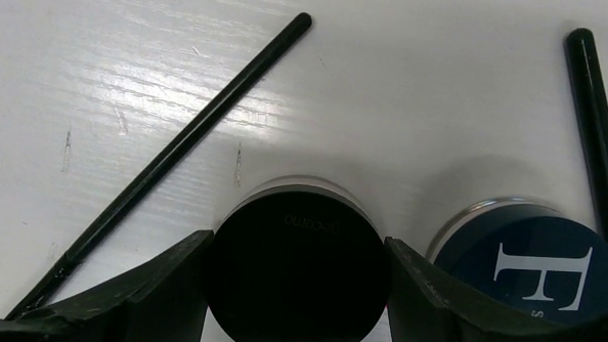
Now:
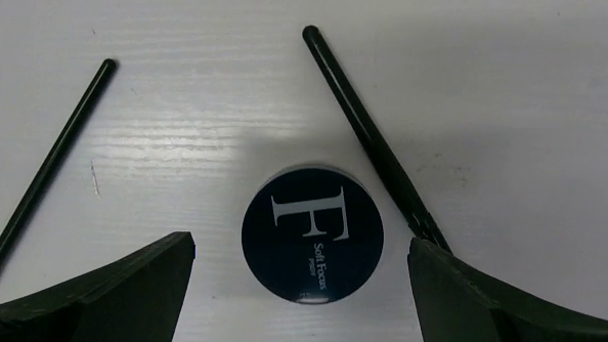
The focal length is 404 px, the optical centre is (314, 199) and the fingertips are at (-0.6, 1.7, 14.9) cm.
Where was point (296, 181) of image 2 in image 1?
[535, 231]
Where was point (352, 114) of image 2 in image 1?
[600, 153]
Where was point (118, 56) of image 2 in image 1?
[315, 13]
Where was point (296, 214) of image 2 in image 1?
[523, 271]
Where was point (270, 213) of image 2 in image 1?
[492, 263]
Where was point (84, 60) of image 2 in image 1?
[269, 7]
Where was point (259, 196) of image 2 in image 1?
[481, 238]
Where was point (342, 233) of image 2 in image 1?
[571, 304]
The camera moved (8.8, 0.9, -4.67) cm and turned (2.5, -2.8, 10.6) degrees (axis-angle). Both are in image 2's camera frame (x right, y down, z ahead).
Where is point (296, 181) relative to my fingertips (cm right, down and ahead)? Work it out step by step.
Match in image 1: (535, 231)
Lens distortion: small
Without the rotation = (535, 231) rotated by (-2.5, 2.8, -10.6) degrees = (566, 205)
Disparity in x = 566 − 296 = 270 px
Pixels from centre = 566 − 314 = 252 px
Depth = (focal length × move right − pixels from centre × move ahead) / disparity = (404 × 8.8 − 252 × (-4.67)) / 270 = (3555.2 − (-1176.84)) / 270 = 4732.04 / 270 = 17.5 cm
Right of the camera = (x − centre x) × depth / focal length = (296 − 314) × 17.5 / 404 = -0.8 cm
Down from the camera = (y − centre y) × depth / focal length = (181 − 199) × 17.5 / 404 = -0.8 cm
Offset = (right, down, depth) − fingertips = (-0.8, -0.8, 17.5) − (-0.6, 1.7, 14.9) = (-0.2, -2.5, 2.6) cm
Between the fingers? no
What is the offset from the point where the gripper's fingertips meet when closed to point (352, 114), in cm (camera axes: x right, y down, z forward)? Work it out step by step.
Match in image 1: (600, 153)
Lens distortion: small
Without the rotation = (600, 153) rotated by (-2.5, 2.8, -10.6) degrees = (616, 114)
Disparity in x = 616 − 352 = 264 px
Pixels from centre = 616 − 314 = 302 px
Depth = (focal length × move right − pixels from centre × move ahead) / disparity = (404 × 8.8 − 302 × (-4.67)) / 264 = (3555.2 − (-1410.34)) / 264 = 4965.54 / 264 = 18.8 cm
Right of the camera = (x − centre x) × depth / focal length = (352 − 314) × 18.8 / 404 = 1.8 cm
Down from the camera = (y − centre y) × depth / focal length = (114 − 199) × 18.8 / 404 = -4.0 cm
Offset = (right, down, depth) − fingertips = (1.8, -4.0, 18.8) − (-0.6, 1.7, 14.9) = (2.4, -5.7, 3.9) cm
Between the fingers? no
